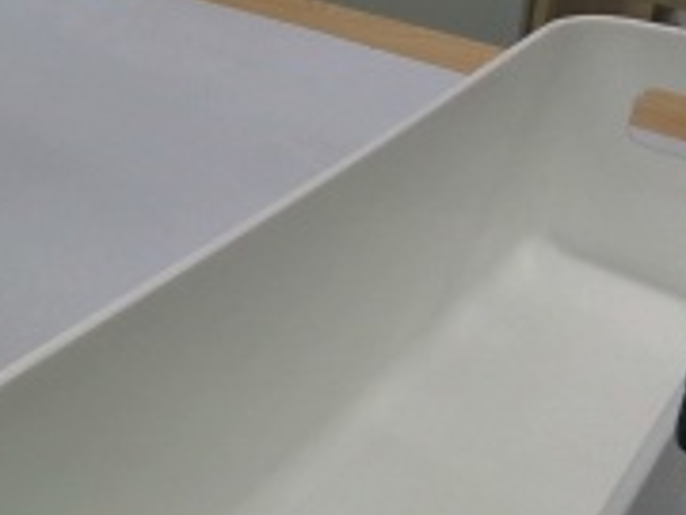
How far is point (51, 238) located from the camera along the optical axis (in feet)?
1.122

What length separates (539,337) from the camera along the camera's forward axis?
309mm

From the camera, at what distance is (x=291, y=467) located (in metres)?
0.246

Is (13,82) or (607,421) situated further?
(13,82)

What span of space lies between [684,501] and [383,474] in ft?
0.272

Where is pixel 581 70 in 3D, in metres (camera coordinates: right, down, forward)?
(0.082, -0.066, 0.309)

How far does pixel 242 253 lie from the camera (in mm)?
192

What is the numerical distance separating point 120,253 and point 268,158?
0.102 metres

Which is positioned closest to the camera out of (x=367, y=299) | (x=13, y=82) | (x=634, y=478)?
(x=634, y=478)

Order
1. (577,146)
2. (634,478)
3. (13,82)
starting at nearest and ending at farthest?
(634,478)
(577,146)
(13,82)

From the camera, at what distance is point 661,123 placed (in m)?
0.463

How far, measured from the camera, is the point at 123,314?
0.543ft

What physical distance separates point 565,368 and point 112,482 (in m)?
0.170

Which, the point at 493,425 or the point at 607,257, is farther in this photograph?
the point at 607,257

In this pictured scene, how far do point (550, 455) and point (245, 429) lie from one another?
0.320 feet

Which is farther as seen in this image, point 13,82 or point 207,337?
point 13,82

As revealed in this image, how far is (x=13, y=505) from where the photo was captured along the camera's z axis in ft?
0.520

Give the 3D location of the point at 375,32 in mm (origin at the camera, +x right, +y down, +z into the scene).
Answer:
(21, -156, 583)

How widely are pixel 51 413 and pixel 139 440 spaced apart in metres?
0.031

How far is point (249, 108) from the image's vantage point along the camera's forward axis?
0.451m

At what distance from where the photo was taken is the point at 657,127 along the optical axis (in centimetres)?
45.9

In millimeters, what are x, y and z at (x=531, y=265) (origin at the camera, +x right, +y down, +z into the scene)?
(72, 3, 342)

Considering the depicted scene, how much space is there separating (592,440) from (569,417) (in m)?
0.010
